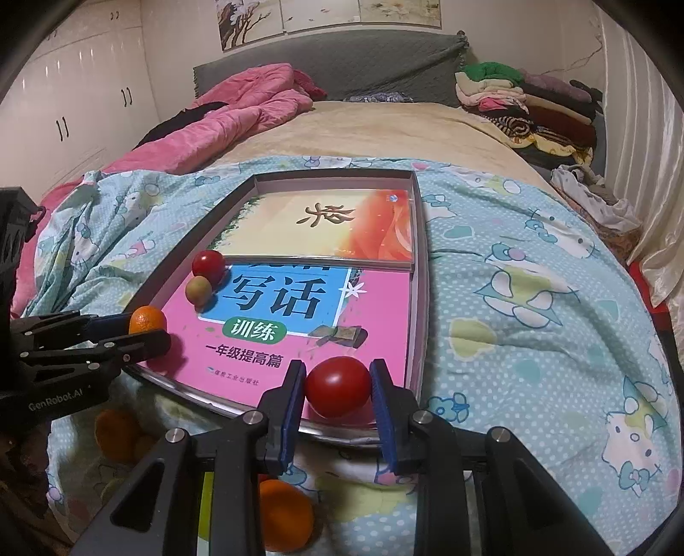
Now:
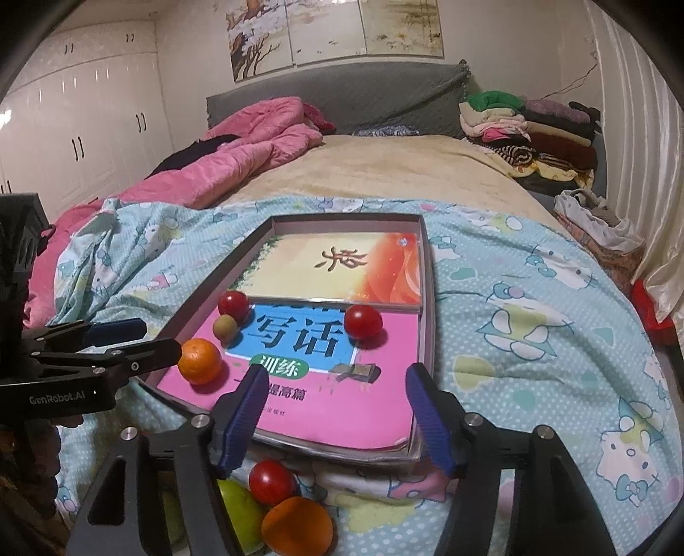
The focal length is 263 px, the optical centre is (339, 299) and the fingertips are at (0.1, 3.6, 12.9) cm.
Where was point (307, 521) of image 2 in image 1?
[284, 510]
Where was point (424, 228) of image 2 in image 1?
[416, 186]
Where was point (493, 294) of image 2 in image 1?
[492, 254]
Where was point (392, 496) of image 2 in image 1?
[379, 481]
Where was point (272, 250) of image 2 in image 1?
[253, 209]
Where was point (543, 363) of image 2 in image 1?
[548, 332]
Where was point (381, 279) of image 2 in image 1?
[368, 234]
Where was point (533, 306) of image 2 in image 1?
[536, 270]
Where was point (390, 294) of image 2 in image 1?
[378, 251]
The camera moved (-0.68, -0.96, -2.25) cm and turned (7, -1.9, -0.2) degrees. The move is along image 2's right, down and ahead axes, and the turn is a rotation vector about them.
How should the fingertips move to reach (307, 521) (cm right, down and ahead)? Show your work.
Same point in image 1: (284, 510)
Lens distortion: too large to triangulate
Estimated depth ≈ 10.1 cm
Right of the camera ≈ -1.7 cm
Down from the camera ≈ 11.7 cm
Offset = (right, down, depth) − fingertips = (-1.7, 11.7, 10.1) − (0.1, 3.6, 12.9) = (-1.8, 8.1, -2.8) cm
Between the fingers? no
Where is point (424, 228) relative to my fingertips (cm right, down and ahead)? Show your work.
Same point in image 1: (416, 186)
Lens distortion: too large to triangulate
Estimated depth ≈ 29.5 cm
Right of the camera ≈ 10.2 cm
Down from the camera ≈ -8.5 cm
Offset = (right, down, depth) − fingertips = (10.2, -8.5, 29.5) − (0.1, 3.6, 12.9) = (10.1, -12.1, 16.6) cm
Between the fingers? no
